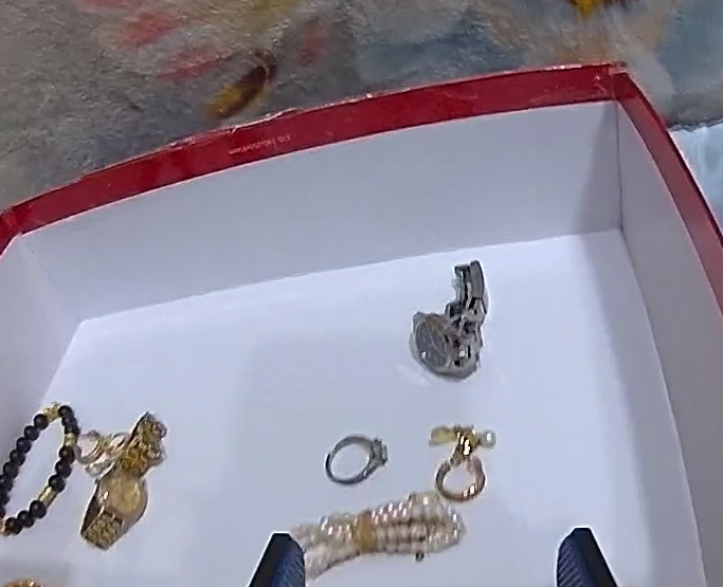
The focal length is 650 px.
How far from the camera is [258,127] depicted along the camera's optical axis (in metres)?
0.286

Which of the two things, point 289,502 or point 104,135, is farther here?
point 104,135

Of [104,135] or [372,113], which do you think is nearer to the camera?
[372,113]

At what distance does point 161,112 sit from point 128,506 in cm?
22.8

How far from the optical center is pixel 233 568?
0.738 feet

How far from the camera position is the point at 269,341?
313 mm

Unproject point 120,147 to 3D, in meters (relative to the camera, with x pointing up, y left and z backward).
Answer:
(0.096, 0.154, -0.394)

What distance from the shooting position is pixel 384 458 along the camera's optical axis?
24.4cm

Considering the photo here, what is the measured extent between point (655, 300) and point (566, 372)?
1.81 inches

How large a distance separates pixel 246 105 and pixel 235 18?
2.19 inches

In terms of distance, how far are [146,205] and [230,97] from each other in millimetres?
83

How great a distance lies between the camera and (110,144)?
0.393m

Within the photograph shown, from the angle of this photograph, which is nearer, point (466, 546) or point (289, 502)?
point (466, 546)

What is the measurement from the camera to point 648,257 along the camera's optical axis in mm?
244

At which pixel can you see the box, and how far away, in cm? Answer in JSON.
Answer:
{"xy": [532, 356], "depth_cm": 26.0}

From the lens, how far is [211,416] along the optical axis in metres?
0.288

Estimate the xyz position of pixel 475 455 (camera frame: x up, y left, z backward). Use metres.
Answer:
(-0.059, -0.042, -0.234)

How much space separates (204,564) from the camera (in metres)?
0.229
